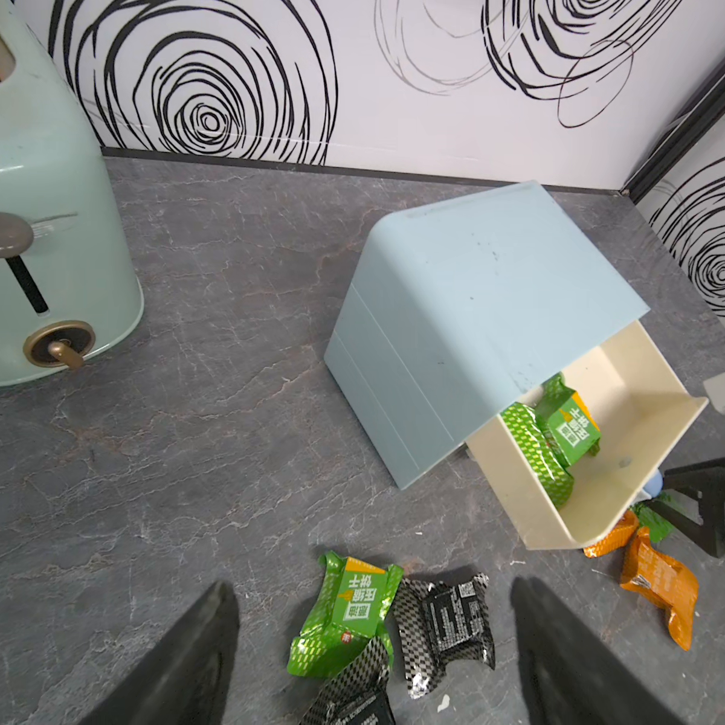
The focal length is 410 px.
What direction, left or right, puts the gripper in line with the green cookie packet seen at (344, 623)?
left
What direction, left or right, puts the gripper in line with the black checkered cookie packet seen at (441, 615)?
right
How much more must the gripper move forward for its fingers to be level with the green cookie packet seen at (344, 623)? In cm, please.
10.2 cm
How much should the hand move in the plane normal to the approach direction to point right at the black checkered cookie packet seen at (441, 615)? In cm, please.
4.8 cm right, 19.2 cm down
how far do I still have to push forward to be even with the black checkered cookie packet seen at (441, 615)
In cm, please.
12.1 cm
